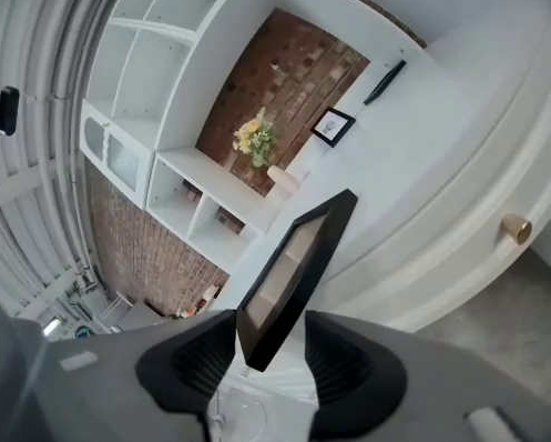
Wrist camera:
the surface at (x=208, y=176) vs the surface at (x=283, y=228) nearer camera: surface at (x=283, y=228)
depth reading for the surface at (x=317, y=110) (m): 0.599
the surface at (x=184, y=314) depth value (m): 1.497
farther target (the surface at (x=193, y=88), the surface at (x=271, y=90)): surface at (x=271, y=90)
estimated depth of the surface at (x=389, y=148) (m): 0.151
the surface at (x=317, y=110) to the surface at (x=193, y=88) straight line (m): 0.464
